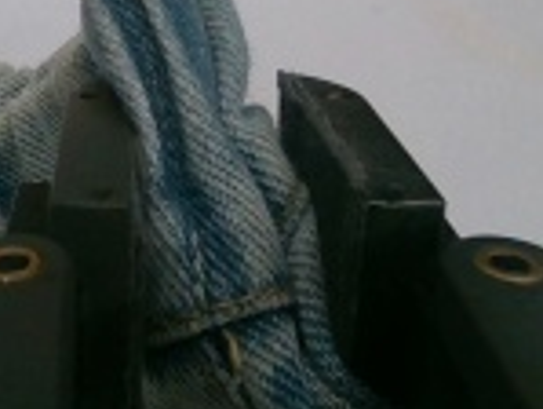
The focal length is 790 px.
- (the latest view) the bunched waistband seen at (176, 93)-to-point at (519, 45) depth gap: 21 cm
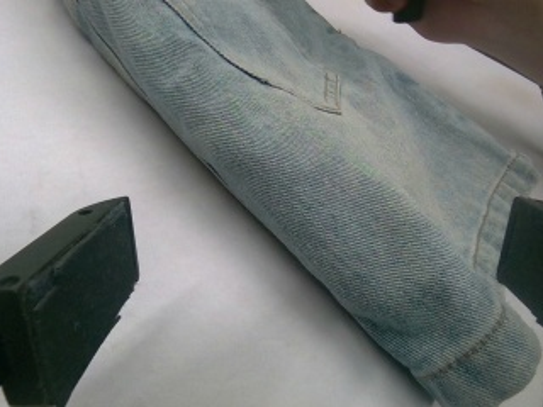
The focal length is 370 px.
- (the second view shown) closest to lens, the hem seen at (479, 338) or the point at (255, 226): the hem seen at (479, 338)
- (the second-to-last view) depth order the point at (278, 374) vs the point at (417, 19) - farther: the point at (417, 19)
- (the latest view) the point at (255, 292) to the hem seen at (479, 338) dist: 8 cm
